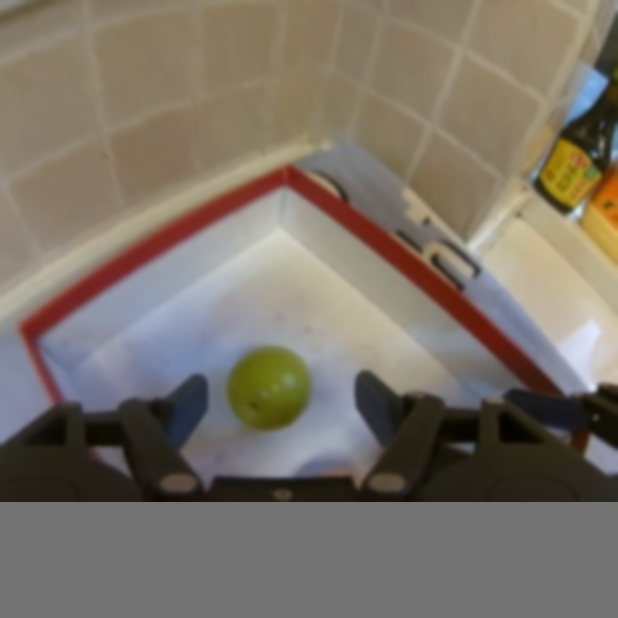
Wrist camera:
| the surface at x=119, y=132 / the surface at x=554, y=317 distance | 48.5 centimeters |
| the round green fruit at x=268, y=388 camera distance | 17.9 centimeters |
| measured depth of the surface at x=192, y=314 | 24.6 centimeters |
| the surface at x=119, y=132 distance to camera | 20.9 centimeters |
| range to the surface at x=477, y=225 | 29.4 centimeters |
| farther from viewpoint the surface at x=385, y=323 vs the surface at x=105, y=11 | the surface at x=385, y=323 |
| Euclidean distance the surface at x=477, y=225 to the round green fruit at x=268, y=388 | 22.9 centimeters |
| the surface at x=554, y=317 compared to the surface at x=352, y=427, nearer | the surface at x=352, y=427 |
